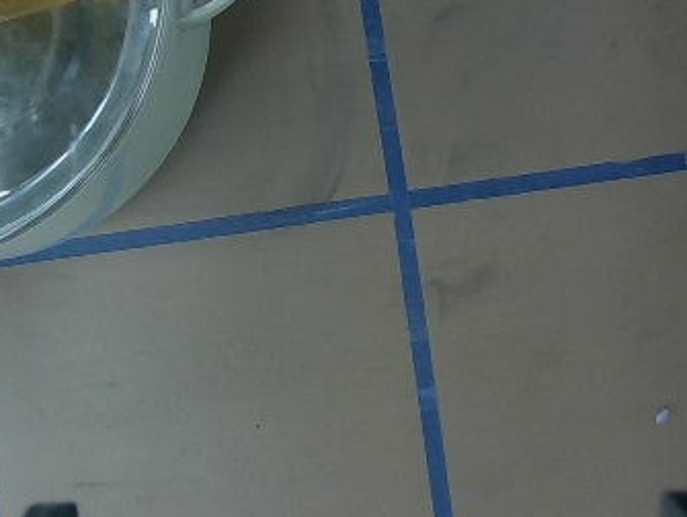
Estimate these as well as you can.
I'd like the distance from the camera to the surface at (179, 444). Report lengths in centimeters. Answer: about 52.0 cm
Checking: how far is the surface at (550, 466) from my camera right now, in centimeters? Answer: about 52.6 cm
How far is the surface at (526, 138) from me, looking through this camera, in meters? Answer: about 0.507 m
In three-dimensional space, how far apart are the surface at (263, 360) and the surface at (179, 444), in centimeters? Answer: about 6.4 cm
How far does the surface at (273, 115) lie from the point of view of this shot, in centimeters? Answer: about 50.3 cm
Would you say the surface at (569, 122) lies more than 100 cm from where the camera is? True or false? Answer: false
